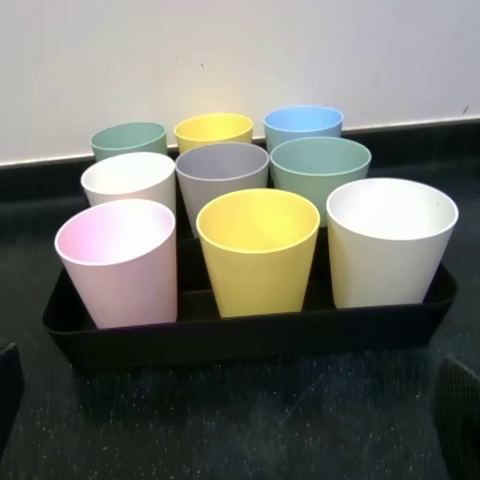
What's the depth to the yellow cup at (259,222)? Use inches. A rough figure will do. The camera is 14 in from the yellow cup at (259,222).
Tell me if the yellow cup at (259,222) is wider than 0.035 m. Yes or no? Yes.
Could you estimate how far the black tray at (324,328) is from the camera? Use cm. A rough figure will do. 31 cm or so.
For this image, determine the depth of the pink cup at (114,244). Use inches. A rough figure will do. The pink cup at (114,244) sits about 14 in away.
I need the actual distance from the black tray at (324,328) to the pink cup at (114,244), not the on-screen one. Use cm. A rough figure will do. About 18 cm apart.
